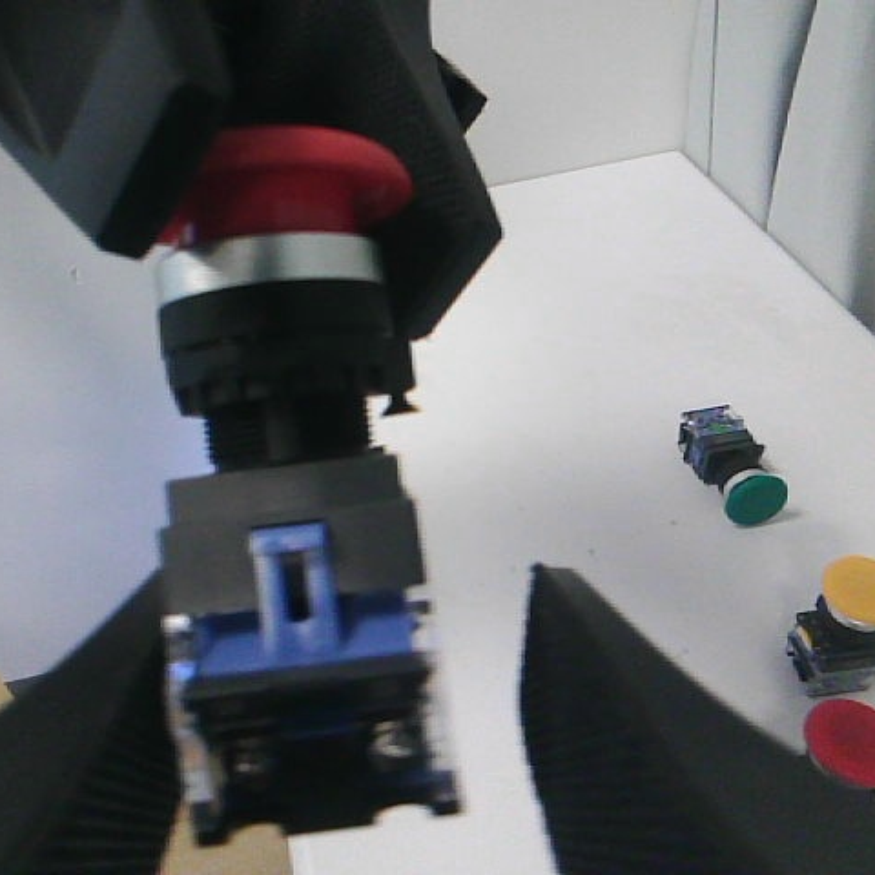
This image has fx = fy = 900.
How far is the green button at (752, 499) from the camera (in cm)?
54.0
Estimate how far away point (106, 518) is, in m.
1.064
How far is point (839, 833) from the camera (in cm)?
6.1
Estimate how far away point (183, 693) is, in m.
0.092
